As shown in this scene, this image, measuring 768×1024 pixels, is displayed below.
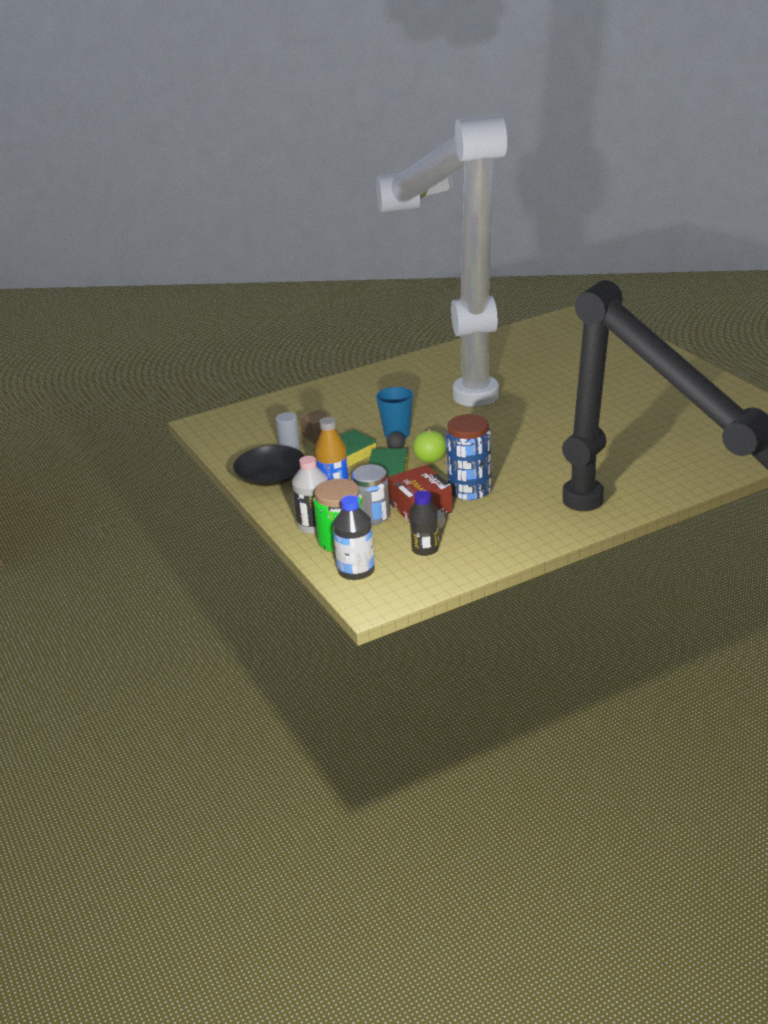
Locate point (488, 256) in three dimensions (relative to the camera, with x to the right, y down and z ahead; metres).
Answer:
(0.218, -0.532, 2.556)

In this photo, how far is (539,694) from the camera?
3.223 m

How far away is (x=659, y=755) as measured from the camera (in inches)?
118.27

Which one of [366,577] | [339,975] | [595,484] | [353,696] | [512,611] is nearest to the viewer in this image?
[366,577]

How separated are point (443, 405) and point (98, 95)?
3442 mm

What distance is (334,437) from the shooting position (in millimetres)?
2331

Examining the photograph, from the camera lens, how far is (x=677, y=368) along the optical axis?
206.7cm

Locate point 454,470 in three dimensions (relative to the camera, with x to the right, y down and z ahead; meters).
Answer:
(0.137, -0.081, 2.388)

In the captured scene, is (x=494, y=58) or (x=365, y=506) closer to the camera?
(x=365, y=506)

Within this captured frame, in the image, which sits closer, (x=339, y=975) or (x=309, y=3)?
(x=339, y=975)

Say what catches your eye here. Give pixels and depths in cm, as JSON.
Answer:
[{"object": "ball", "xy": [395, 441], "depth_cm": 257.8}, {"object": "bowl", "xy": [268, 465], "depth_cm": 257.7}]

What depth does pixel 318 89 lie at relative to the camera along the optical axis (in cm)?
536.2

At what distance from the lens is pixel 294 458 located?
2566mm

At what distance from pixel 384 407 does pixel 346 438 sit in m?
0.104

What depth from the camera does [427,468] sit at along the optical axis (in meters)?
2.408

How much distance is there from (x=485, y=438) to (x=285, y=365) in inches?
110.45

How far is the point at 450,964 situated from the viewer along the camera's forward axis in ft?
8.295

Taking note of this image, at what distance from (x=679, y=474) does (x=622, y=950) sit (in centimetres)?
98.8
